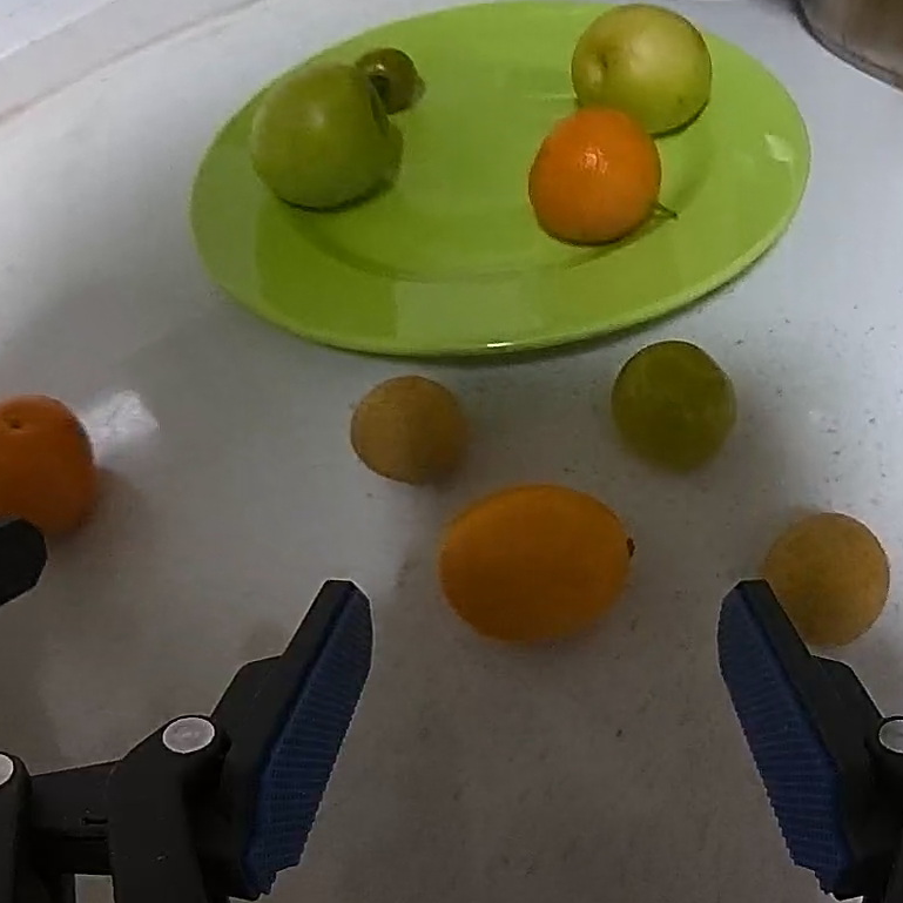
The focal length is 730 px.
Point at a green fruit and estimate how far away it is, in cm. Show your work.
Location: (674, 403)
Edge pixels: (622, 370), (725, 439)
Size in the image = √((725 − 622)² + (439 − 370)²) = 124 px
Actual size ≈ 2.9 cm
Depth = focal length × actual size ÷ size in the image = 730 × 2.9 ÷ 124 = 17.1 cm
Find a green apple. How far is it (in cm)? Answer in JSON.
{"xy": [641, 59], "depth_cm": 22.5}
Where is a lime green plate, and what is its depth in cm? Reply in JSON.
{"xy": [446, 261], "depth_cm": 22.0}
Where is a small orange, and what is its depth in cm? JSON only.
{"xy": [28, 462], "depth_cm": 15.2}
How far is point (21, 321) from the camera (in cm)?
23.0
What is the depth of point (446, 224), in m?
0.231
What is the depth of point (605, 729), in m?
0.139
